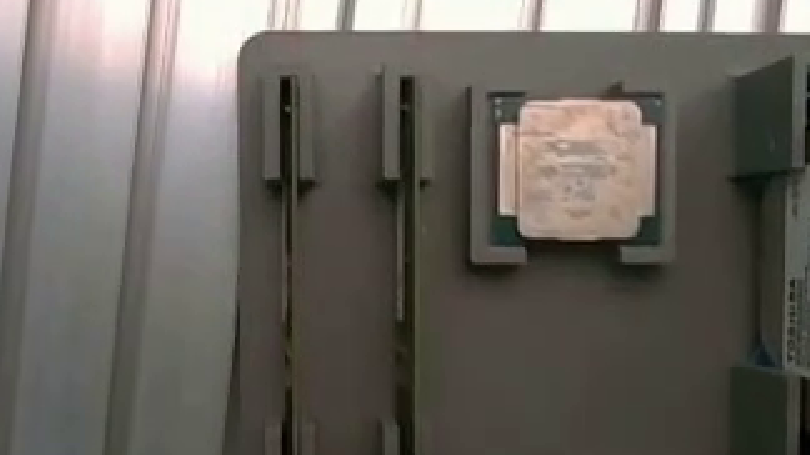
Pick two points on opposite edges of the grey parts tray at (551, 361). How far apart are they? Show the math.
Physical size ≈ 16.8 cm
Opposite edges: (242, 325), (754, 342)
Apparent size = sqrt((754 - 242)^2 + (342 - 325)^2) = 512 px
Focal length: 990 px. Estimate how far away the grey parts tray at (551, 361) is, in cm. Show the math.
Distance from the camera = focal length * physical size / apparent size = 990 * 16.8 / 512 = 32.5 cm
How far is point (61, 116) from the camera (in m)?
0.33
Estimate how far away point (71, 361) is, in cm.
32.7
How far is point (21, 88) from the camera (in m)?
0.32
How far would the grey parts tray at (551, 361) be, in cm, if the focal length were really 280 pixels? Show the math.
Distance from the camera = focal length * physical size / apparent size = 280 * 16.8 / 512 = 9.2 cm
